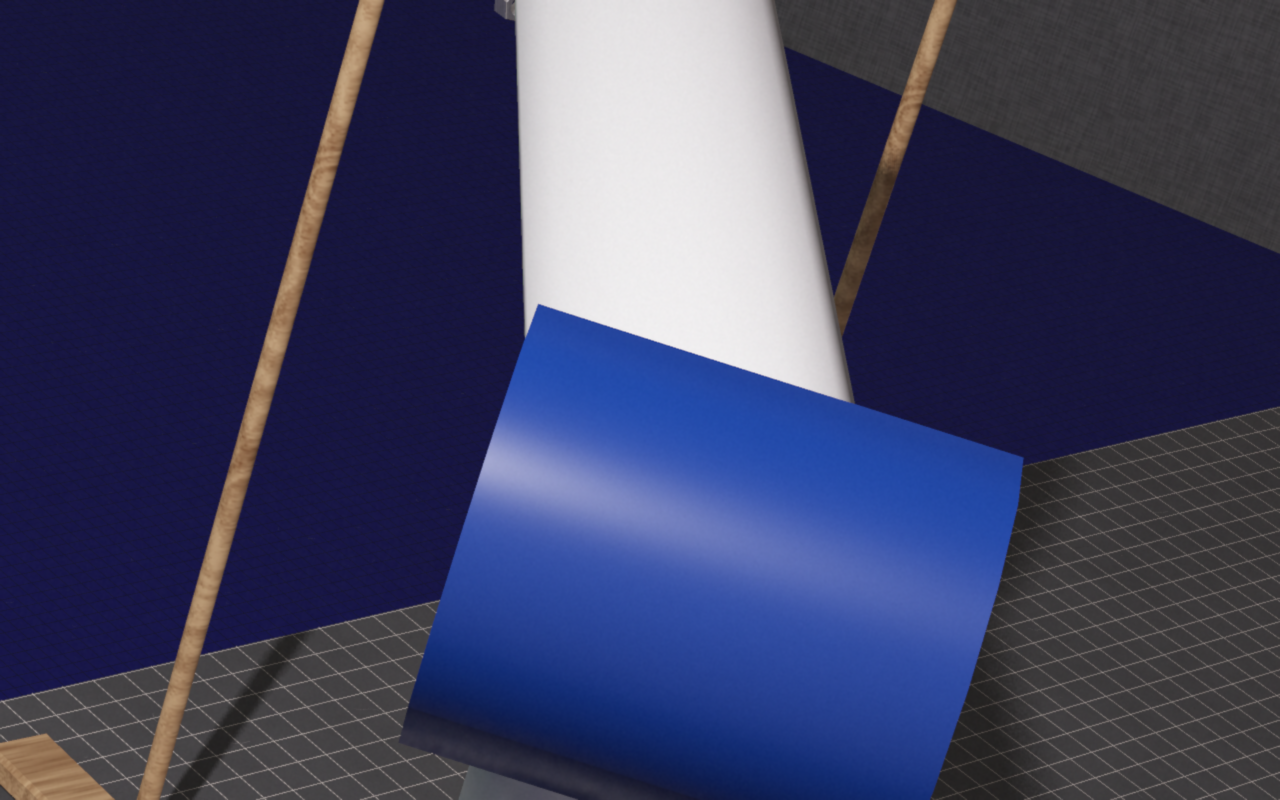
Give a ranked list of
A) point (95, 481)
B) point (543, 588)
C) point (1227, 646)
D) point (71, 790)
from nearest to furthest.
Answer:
point (543, 588) → point (71, 790) → point (1227, 646) → point (95, 481)

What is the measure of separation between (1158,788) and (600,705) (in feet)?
4.05

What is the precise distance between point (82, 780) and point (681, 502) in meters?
0.98

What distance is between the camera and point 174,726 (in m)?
1.71

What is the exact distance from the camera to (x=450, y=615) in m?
0.82

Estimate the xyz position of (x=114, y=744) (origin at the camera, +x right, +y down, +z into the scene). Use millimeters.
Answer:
(-211, 138, 1822)

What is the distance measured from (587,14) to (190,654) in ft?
2.12

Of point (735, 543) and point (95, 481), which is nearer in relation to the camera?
point (735, 543)

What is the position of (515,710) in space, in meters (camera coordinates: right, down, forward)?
(-0.023, 0.057, 0.832)

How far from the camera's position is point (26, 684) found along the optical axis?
3321 mm

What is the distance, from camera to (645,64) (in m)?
1.05

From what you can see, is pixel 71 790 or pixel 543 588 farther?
pixel 71 790

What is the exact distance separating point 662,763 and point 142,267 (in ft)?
10.41

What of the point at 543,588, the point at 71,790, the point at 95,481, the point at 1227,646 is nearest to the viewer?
the point at 543,588

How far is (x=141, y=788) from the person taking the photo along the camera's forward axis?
1.72 m

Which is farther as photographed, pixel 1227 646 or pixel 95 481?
pixel 95 481

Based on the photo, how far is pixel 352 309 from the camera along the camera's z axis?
13.168ft

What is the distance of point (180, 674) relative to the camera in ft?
5.57

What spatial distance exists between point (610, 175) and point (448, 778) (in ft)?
2.98

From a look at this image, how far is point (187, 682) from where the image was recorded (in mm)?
1700

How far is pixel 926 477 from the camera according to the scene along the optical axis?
2.742 feet

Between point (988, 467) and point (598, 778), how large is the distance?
93 millimetres

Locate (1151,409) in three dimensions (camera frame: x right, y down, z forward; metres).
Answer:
(0.485, 0.009, 4.309)
